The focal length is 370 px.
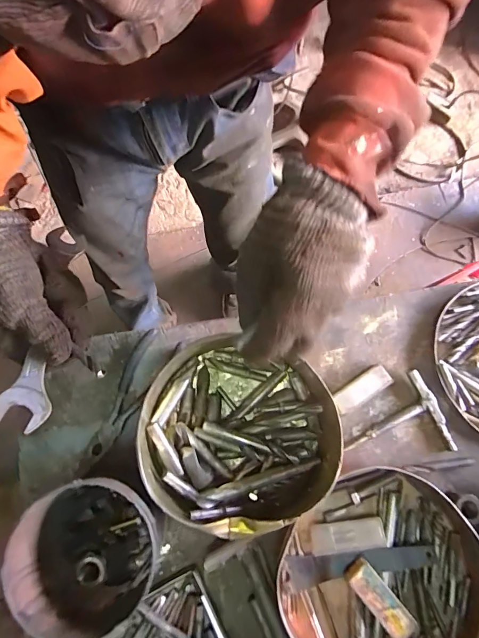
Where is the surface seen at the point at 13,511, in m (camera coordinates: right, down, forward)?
(-0.602, 0.513, 0.998)

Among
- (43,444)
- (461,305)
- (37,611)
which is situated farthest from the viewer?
(461,305)

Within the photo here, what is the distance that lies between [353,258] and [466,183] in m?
1.272

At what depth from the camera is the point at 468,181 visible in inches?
50.24

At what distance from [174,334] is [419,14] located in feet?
1.198

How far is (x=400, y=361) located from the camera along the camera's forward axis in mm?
456

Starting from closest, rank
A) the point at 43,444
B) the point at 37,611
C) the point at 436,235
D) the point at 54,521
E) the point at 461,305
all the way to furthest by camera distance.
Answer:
the point at 37,611 < the point at 54,521 < the point at 43,444 < the point at 461,305 < the point at 436,235

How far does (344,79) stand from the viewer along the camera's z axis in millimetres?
262

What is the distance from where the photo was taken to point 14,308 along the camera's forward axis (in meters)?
0.304

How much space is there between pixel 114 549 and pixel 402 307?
0.425 m

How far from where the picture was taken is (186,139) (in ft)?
1.510

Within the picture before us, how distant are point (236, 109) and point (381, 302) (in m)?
0.302

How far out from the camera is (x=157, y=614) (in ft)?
1.205

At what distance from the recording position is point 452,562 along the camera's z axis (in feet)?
1.273

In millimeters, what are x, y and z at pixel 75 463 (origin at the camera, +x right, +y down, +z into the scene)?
(-181, 160, 413)

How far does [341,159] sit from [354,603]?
0.416 meters

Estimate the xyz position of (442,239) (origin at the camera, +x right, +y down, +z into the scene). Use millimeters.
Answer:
(666, -262, 1231)

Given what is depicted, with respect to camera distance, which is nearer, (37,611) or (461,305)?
(37,611)

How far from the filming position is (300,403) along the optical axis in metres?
0.414

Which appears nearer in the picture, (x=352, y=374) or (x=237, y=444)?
(x=237, y=444)

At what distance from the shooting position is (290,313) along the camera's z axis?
0.886 ft

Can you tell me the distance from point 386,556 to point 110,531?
28.0 cm

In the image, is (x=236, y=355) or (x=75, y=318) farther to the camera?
(x=236, y=355)
